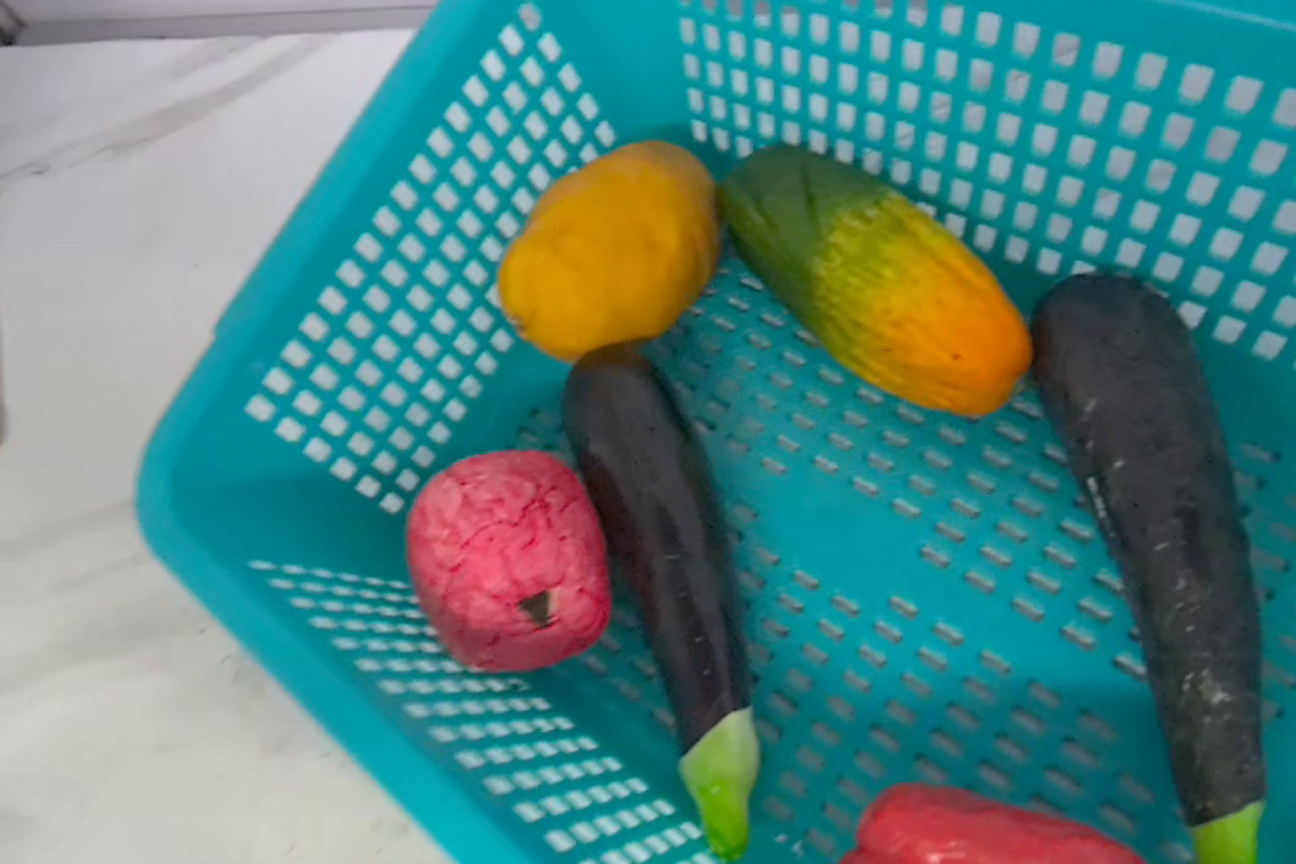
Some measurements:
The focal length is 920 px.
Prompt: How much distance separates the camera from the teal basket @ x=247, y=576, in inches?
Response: I'd estimate 10.7 in.

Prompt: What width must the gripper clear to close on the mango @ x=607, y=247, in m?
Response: About 0.081 m across.

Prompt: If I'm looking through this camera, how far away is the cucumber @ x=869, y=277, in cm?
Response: I'd say 28.2 cm.

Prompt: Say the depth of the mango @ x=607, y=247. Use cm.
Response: The camera is 31.1 cm from the mango @ x=607, y=247.

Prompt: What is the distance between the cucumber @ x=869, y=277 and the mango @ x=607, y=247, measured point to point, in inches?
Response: I get 3.4 in.

